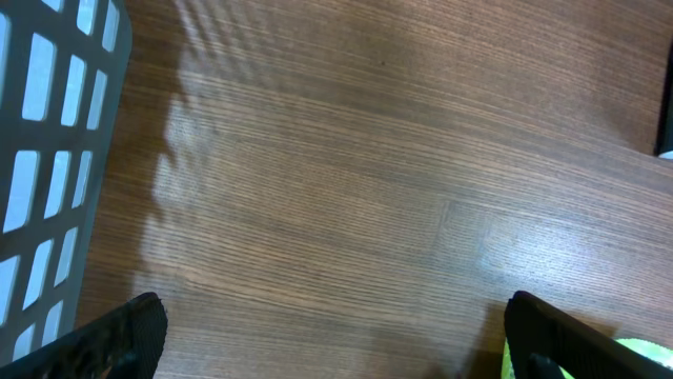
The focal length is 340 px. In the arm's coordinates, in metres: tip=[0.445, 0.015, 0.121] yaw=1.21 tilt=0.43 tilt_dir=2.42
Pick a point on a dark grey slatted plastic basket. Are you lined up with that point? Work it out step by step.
Dark grey slatted plastic basket: pixel (38, 216)
Going straight down, the gripper lands at: (304, 230)
Offset right in the picture ≈ -0.114 m
Offset up in the picture ≈ 0.020 m
Picture right, in the arm's axes = (cos(yaw), sin(yaw)) = (cos(1.21), sin(1.21)) = (0.353, 0.936)
Picture up, in the arm's axes = (-sin(yaw), cos(yaw)) = (-0.936, 0.353)
Move = offset right × picture right + offset up × picture up = -0.114 × (0.353, 0.936) + 0.020 × (-0.936, 0.353) = (-0.059, -0.100) m
New position = tip + move = (0.445, 0.015) + (-0.059, -0.100) = (0.386, -0.085) m
Distance to move = √((-0.059)² + (-0.100)²) = 0.116 m
Lined up (within 0.02 m)? 0.116 ≥ 0.02, so no
